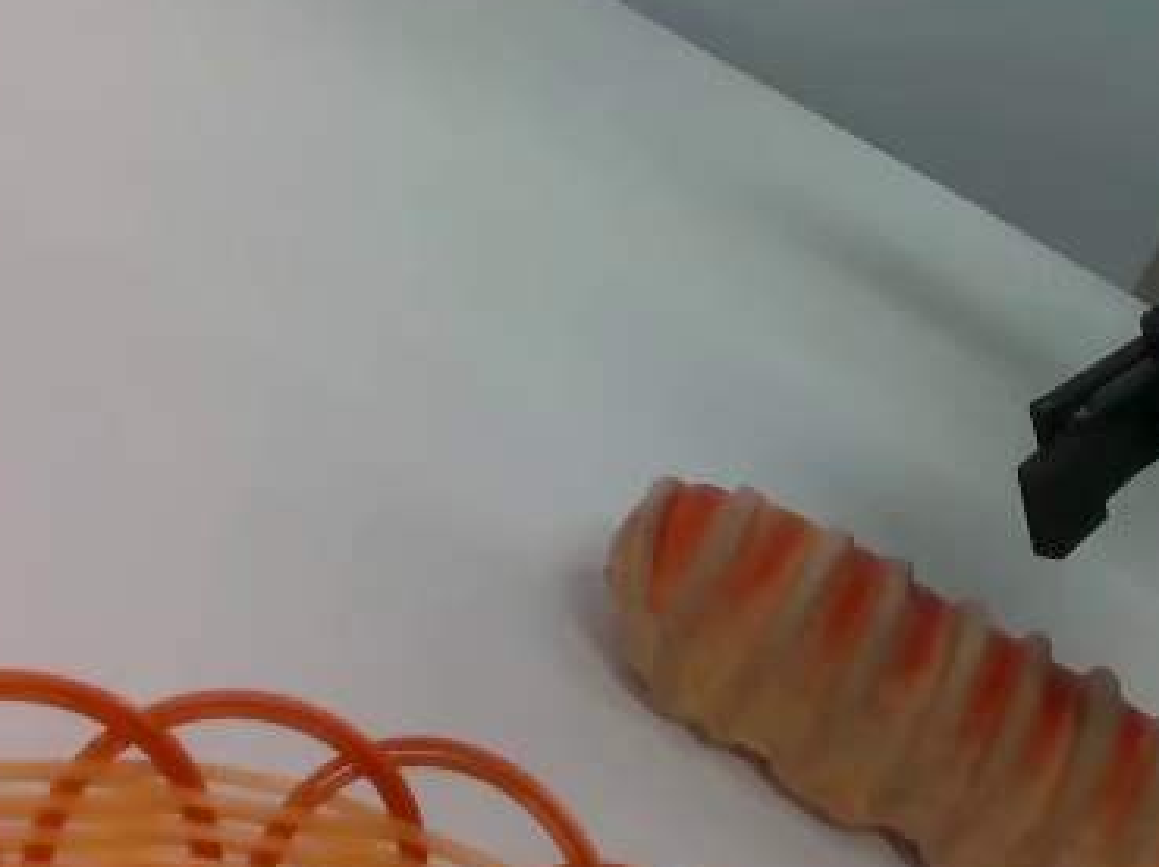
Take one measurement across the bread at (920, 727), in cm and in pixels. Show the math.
Actual size ≈ 4.7 cm
Endpoints: (866, 830), (982, 611)
Size in the image = √((982 − 866)² + (830 − 611)²) = 248 px
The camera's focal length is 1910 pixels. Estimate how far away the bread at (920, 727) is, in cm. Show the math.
Depth = focal length × actual size / size in the image = 1910 × 4.7 / 248 = 36.2 cm
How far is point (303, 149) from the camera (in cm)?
53.9
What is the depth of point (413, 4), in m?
0.697
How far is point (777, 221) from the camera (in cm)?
66.4
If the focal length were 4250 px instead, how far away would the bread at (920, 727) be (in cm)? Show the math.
Depth = focal length × actual size / size in the image = 4250 × 4.7 / 248 = 80.5 cm
